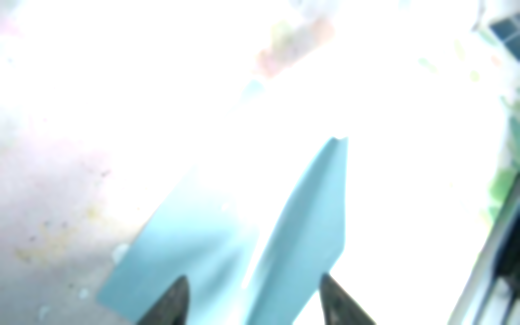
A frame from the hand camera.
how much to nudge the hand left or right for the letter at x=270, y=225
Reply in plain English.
Probably 1.7 cm to the right.
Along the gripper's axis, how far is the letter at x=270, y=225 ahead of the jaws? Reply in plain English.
That'd be 6.7 cm.
